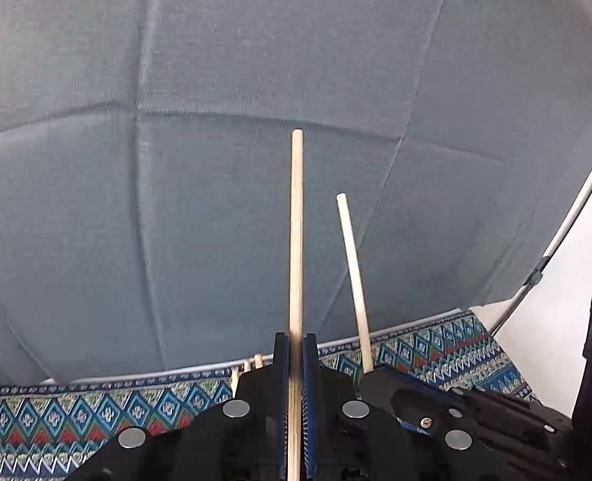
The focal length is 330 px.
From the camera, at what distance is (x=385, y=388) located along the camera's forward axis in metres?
0.147

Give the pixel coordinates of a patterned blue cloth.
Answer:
[23,451]

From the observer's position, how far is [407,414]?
134 mm

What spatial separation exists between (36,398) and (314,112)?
0.429 metres

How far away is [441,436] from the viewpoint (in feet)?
0.210

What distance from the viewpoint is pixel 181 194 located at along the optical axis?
22.6 cm

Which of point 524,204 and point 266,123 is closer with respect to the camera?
point 266,123

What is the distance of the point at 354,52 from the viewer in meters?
0.206

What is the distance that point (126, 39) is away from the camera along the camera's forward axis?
5.82 inches

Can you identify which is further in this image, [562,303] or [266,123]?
[562,303]

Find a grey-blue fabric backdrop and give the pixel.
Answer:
[185,126]

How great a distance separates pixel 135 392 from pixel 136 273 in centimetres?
18.1

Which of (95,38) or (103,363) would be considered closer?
(95,38)

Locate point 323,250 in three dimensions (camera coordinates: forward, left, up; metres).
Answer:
(0.323, -0.026, -0.010)

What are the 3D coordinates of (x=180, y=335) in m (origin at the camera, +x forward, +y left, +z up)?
(0.330, 0.123, -0.099)

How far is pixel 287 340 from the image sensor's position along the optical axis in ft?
0.369

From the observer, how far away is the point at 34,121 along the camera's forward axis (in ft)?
0.486

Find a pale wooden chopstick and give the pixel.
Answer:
[296, 245]

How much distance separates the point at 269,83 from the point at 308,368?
17.7 centimetres

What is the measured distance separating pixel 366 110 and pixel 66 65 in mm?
212
